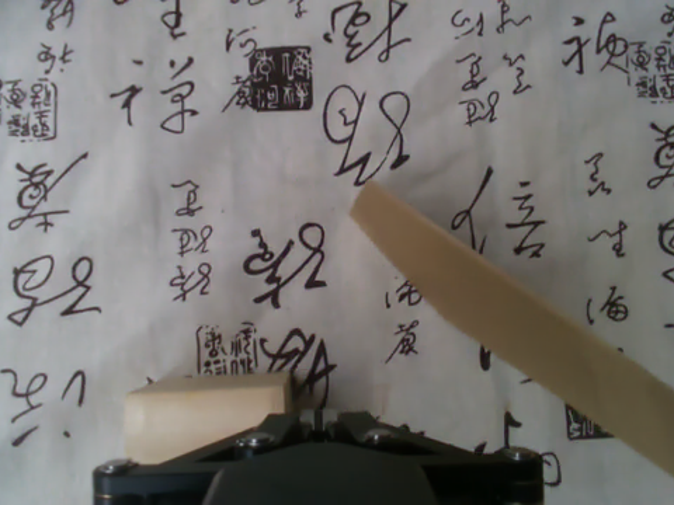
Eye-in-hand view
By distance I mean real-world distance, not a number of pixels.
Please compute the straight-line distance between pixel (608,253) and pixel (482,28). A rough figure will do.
0.12 m
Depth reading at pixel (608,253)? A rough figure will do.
0.30 m
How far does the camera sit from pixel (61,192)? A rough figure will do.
0.29 m
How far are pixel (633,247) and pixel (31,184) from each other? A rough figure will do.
0.28 m
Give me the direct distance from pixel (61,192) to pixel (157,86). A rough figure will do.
0.07 m
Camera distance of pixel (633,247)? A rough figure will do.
0.30 m
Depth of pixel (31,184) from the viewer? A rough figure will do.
0.29 m
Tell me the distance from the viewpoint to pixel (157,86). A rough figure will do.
0.30 m
